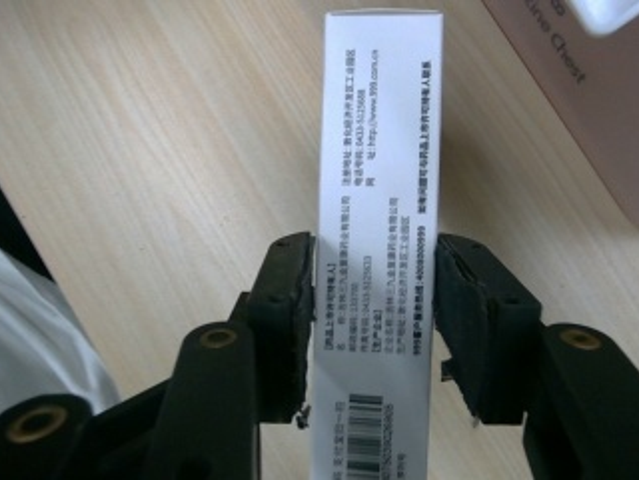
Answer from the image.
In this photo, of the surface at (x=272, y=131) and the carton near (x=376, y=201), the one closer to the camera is the carton near (x=376, y=201).
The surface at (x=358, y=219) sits 0.097 meters from the camera.
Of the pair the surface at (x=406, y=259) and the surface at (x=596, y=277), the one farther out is the surface at (x=596, y=277).
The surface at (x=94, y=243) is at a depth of 0.207 meters.
